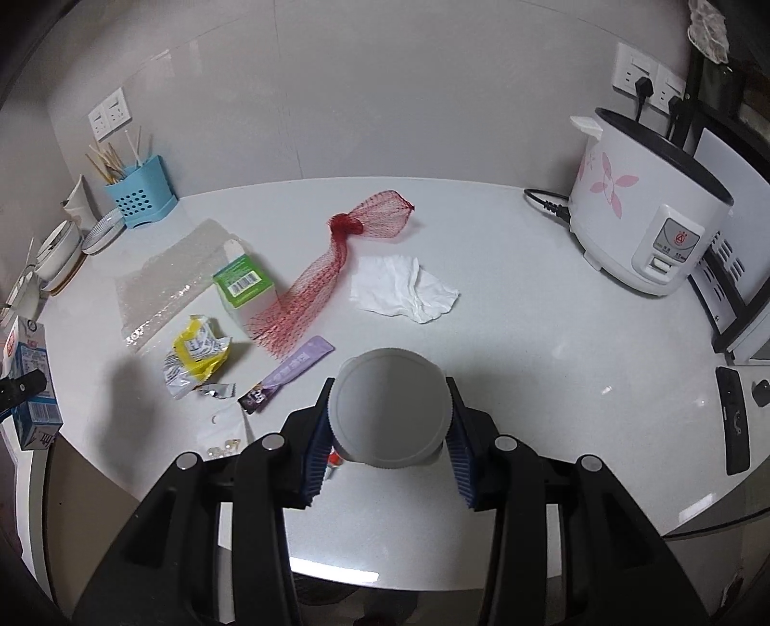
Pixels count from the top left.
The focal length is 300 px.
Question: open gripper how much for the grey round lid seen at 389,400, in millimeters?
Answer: 37 millimeters

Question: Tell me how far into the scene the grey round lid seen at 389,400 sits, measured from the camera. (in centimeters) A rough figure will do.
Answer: 8 centimeters

